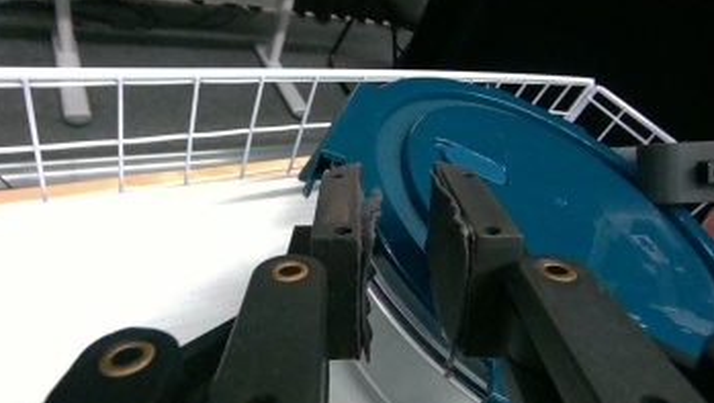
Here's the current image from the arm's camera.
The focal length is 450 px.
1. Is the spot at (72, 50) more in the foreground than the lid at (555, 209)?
Nope.
